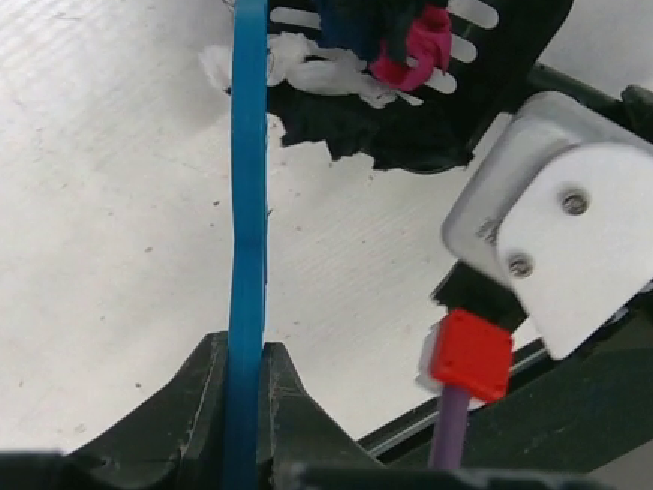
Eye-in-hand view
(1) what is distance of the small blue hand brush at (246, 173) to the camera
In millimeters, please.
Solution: The small blue hand brush at (246, 173) sits about 136 mm away.
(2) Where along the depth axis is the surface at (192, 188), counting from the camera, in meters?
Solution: About 0.307 m.
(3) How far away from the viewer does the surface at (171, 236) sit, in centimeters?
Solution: Approximately 31.7 cm.
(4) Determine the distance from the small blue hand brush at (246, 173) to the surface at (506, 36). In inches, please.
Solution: Around 6.4 in.
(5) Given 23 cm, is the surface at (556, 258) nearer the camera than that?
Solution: yes
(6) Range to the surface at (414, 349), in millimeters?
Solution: Looks like 395 mm.
